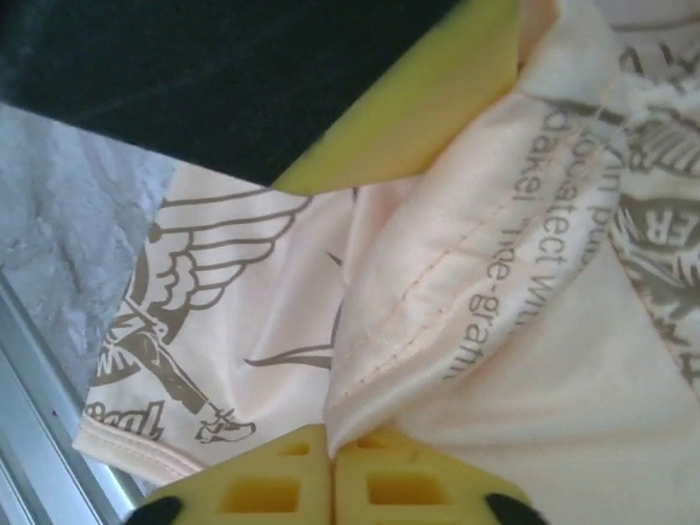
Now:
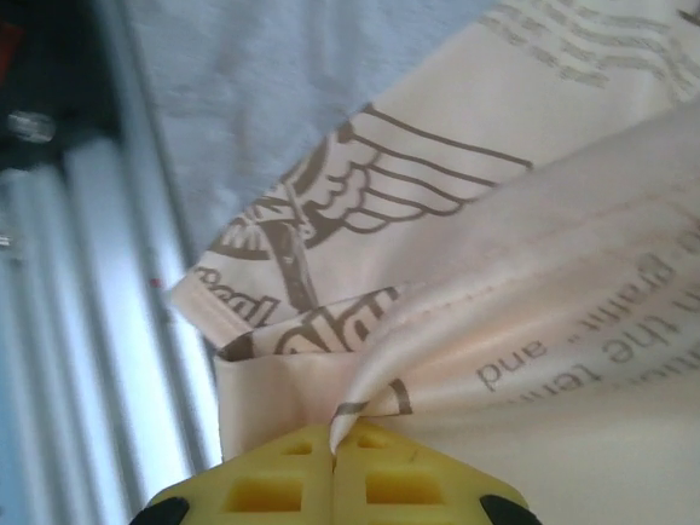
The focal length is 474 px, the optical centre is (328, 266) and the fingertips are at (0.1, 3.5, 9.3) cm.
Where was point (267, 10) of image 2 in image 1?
[54, 149]
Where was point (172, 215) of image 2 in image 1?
[49, 363]
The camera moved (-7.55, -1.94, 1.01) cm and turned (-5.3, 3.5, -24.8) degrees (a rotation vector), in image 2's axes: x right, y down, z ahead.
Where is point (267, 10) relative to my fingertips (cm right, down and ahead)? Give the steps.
Match in image 1: (54, 149)
Lens distortion: small
Corrected for the turn = (54, 149) rotated by (5.3, -3.5, 24.8) degrees = (94, -23)
Shift in x = 94 - 267 = -173 px
Pixels from centre = 94 - 328 = -234 px
Depth = (focal length * move right - pixels from centre * move ahead) / shift = (474 * (-7.55) - (-234) * 1.01) / (-173) = (-3578.7 - (-236.34)) / (-173) = -3342.36 / (-173) = 19.3 cm
Right of the camera ~ -2.5 cm
Down from the camera ~ -10.6 cm
Offset = (right, down, depth) - fingertips = (-2.5, -10.6, 19.3) - (0.1, 3.5, 9.3) = (-2.6, -14.1, 10.0) cm
Would the fingertips close on that exact spot? no
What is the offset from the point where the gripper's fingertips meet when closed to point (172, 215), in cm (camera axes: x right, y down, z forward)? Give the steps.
Match in image 1: (49, 363)
Lens distortion: small
Corrected for the turn = (49, 363) rotated by (5.3, -3.5, 24.8) degrees = (4, 186)
Shift in x = 4 - 172 = -168 px
Pixels from centre = 4 - 328 = -324 px
Depth = (focal length * move right - pixels from centre * move ahead) / shift = (474 * (-7.55) - (-324) * 1.01) / (-168) = (-3578.7 - (-327.24)) / (-168) = -3251.46 / (-168) = 19.4 cm
Right of the camera = (x - centre x) * depth / focal length = (172 - 328) * 19.4 / 474 = -6.4 cm
Down from the camera = (y - centre y) * depth / focal length = (215 - 266) * 19.4 / 474 = -2.1 cm
Offset = (right, down, depth) - fingertips = (-6.4, -2.1, 19.4) - (0.1, 3.5, 9.3) = (-6.5, -5.6, 10.1) cm
Would the fingertips close on that exact spot? no
